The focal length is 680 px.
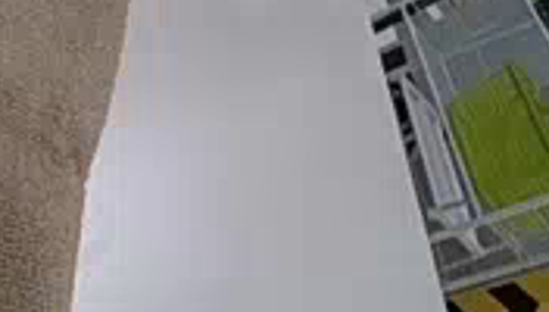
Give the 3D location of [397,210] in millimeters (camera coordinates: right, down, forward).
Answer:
(75, 34, 455)

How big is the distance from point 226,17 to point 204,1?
0.063ft

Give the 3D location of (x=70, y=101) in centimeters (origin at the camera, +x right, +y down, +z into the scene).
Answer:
(-7.2, -1.9, 22.9)

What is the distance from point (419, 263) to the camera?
0.450 metres

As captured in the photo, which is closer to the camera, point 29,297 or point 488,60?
point 29,297

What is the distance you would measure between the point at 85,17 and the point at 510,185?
4.777 feet

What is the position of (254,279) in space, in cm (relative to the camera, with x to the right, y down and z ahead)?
(-1.0, 4.9, 28.2)

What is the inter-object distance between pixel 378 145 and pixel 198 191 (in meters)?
0.236

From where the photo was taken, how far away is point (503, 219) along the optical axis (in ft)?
5.084

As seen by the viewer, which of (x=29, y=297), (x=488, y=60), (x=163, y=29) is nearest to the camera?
(x=29, y=297)

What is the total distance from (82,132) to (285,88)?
0.598 ft

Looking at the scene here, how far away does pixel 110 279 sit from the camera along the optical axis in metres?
0.210

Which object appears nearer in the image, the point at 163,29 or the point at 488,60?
the point at 163,29

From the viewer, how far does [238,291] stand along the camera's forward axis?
0.880 feet

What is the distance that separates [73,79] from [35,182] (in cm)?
5.0

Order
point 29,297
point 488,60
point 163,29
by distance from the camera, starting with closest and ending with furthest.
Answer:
point 29,297
point 163,29
point 488,60

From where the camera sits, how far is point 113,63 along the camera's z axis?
260 mm

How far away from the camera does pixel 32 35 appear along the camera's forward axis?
228mm

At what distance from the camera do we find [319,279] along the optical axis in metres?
0.330

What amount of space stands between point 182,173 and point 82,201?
0.061m

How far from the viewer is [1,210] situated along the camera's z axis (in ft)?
0.608

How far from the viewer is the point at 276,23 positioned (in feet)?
1.405

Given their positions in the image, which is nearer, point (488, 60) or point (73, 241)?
point (73, 241)
